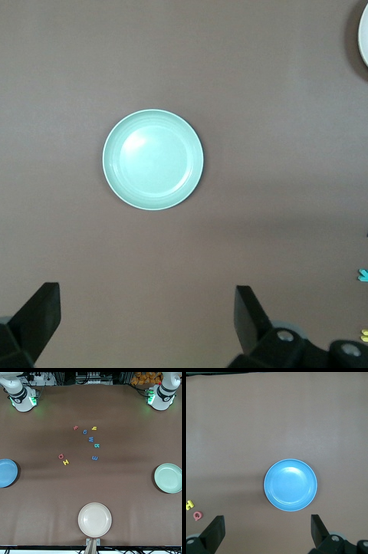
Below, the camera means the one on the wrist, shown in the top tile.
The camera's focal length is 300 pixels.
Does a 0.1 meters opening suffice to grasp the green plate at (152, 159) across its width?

no

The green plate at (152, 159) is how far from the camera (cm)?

60.8 centimeters

